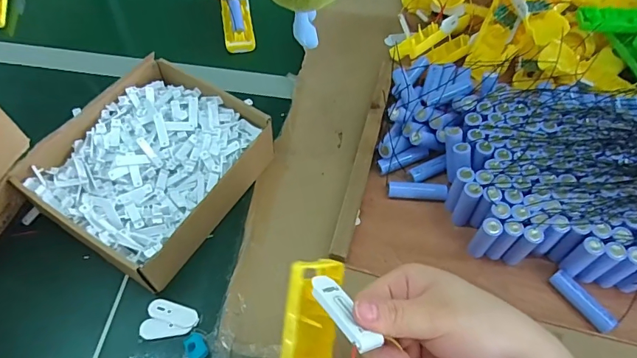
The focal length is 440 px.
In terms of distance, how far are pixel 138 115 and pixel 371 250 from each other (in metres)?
0.293

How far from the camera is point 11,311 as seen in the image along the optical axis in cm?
46.8

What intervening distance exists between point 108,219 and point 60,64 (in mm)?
315

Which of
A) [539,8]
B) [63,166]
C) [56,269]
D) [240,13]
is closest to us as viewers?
[63,166]

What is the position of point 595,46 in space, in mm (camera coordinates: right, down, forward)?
(393, -188, 623)

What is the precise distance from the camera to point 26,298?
48.2 centimetres

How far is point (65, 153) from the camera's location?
46.7 cm

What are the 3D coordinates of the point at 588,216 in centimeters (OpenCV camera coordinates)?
(25.7, 3.5, 41.7)

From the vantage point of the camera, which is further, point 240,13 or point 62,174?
point 240,13

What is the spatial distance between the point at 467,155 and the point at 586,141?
12.9 cm

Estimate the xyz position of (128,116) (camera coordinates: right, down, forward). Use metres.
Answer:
(-0.210, -0.069, 0.486)

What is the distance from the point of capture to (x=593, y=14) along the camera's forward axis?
0.596 m

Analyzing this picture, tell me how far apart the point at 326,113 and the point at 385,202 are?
0.148 m

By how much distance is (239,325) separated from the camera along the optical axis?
0.423m

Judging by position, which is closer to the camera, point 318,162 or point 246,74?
point 318,162

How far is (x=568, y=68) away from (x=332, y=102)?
308 mm

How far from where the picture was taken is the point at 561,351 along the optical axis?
0.288 m

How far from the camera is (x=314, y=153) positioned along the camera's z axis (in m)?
0.539

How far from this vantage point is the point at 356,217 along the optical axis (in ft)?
1.582

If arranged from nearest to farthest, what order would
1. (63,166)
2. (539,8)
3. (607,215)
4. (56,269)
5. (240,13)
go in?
(607,215) → (63,166) → (56,269) → (539,8) → (240,13)

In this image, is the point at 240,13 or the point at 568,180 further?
the point at 240,13

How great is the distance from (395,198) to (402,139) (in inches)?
2.70

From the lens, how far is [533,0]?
605 mm
